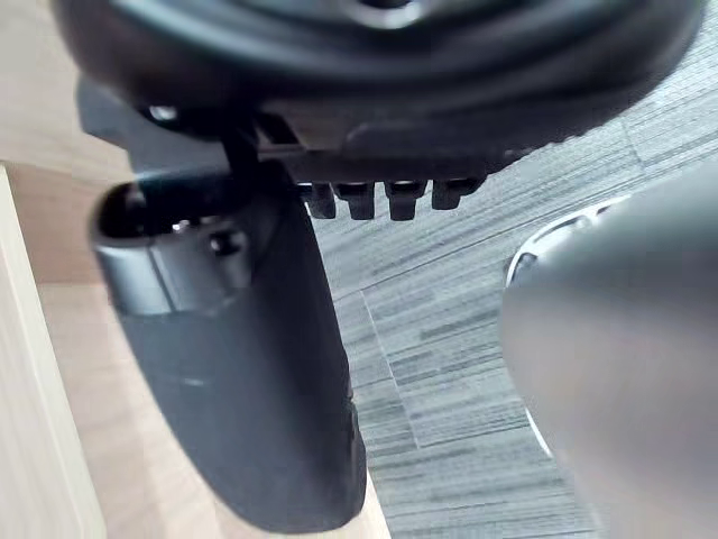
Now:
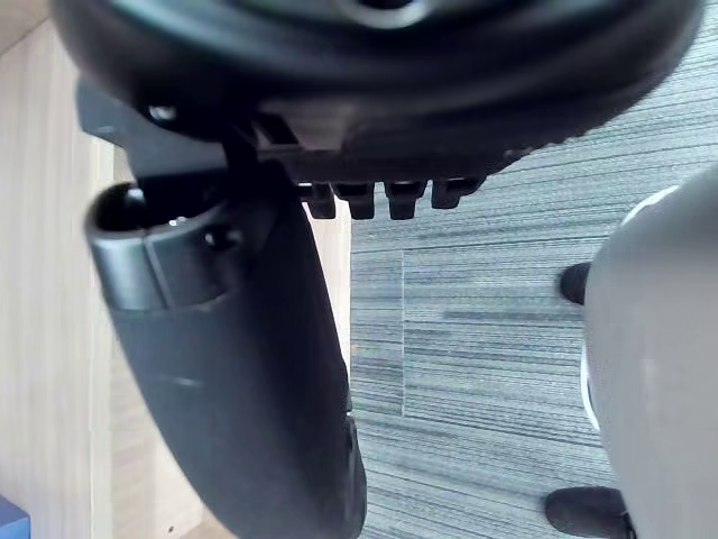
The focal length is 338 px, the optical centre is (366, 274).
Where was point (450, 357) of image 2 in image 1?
[441, 375]
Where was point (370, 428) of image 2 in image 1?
[392, 471]
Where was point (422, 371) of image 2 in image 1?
[420, 397]
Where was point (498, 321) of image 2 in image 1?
[471, 326]
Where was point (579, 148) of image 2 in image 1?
hidden
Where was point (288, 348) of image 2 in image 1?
on the gripper
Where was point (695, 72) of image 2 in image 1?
hidden
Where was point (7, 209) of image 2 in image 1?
out of view
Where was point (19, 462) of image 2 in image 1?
out of view
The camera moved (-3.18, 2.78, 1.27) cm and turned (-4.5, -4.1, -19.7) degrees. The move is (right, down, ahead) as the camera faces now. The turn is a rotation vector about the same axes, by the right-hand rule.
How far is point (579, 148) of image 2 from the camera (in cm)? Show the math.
Match in image 1: hidden, so can't triangulate
Depth by eye ≈ 51.4 cm
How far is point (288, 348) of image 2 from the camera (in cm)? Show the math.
Match in image 1: it moves with the camera, so can't triangulate
Depth by eye ≈ 6.1 cm
